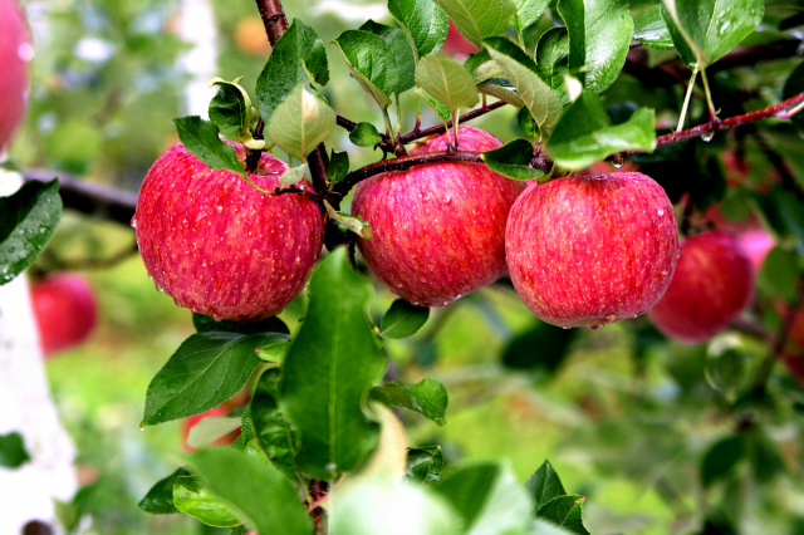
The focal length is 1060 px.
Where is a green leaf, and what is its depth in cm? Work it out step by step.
Pixel: (333, 371)
Edge pixels: (328, 476), (338, 248)
Apparent span = √((338 − 328)² + (476 − 248)²) = 228 px
Actual span ≈ 9.5 cm
Depth = focal length × actual span / apparent span = 1060 × 9.5 / 228 = 44.2 cm
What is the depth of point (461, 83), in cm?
52.3
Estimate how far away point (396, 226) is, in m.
0.57
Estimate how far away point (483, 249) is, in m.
0.58
